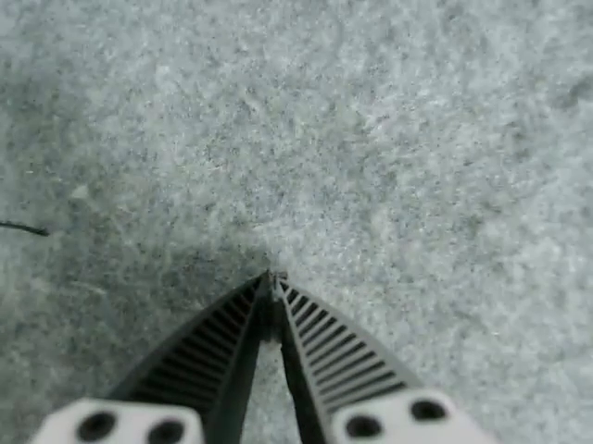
* **the point at (257, 412) distance from viewpoint:** 5 inches.
* **the point at (335, 108) distance from the point at (257, 412):** 4 inches.
* **camera depth of the point at (293, 238):** 5 inches.
